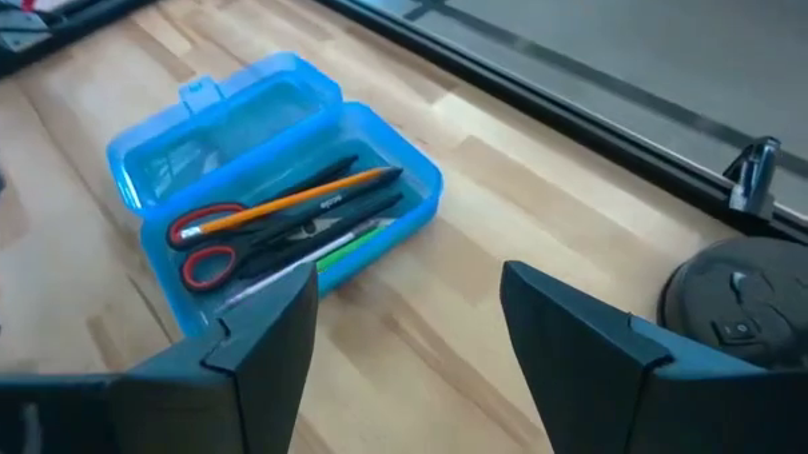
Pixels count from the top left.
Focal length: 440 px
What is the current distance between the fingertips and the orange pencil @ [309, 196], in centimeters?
Looks like 26.1 cm.

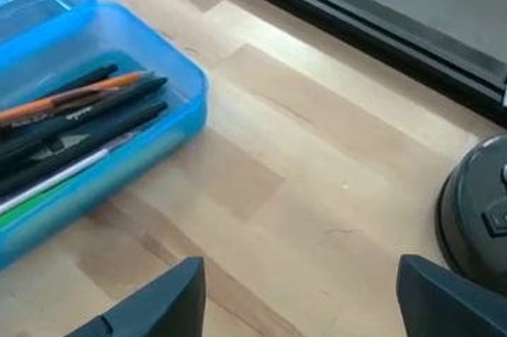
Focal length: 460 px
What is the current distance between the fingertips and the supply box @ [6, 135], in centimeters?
Looks like 27.9 cm.

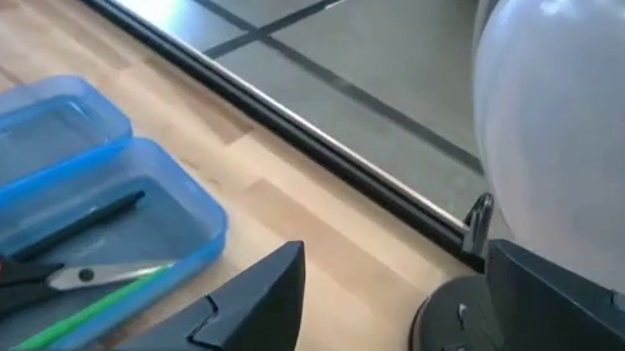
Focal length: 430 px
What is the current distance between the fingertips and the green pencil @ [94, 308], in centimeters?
Looks like 27.3 cm.

